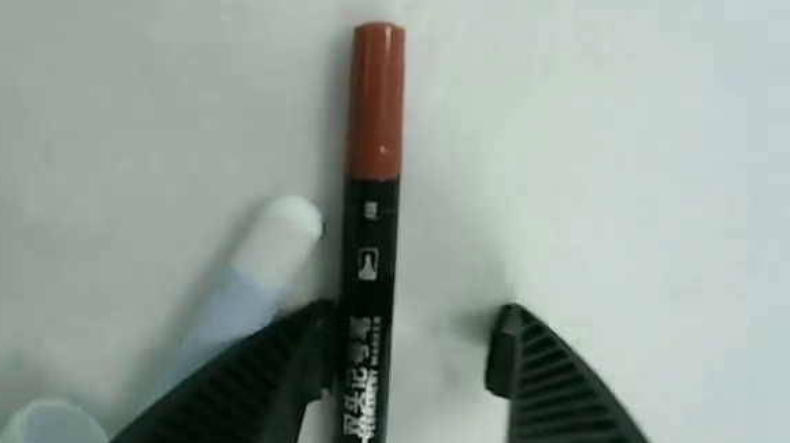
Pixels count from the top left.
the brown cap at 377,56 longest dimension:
0.030 meters
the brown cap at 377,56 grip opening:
0.010 meters
